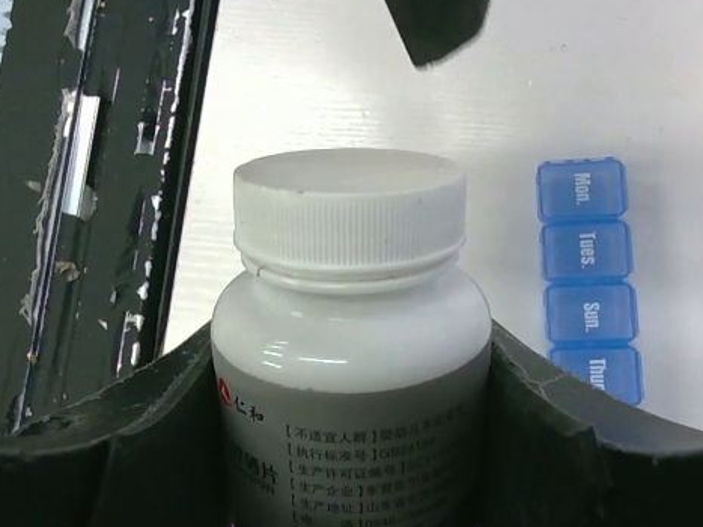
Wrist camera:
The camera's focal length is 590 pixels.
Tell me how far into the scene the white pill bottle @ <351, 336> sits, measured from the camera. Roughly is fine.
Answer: Looks like 8 cm.
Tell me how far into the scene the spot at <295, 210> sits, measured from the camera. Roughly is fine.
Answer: Looks like 8 cm.
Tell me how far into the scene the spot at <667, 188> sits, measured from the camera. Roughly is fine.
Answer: Looks like 28 cm.
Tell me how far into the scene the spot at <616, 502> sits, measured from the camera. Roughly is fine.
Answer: Looks like 6 cm.
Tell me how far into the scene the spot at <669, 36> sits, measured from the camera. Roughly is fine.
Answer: Looks like 29 cm.
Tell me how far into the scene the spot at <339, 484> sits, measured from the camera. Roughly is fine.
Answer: Looks like 9 cm.
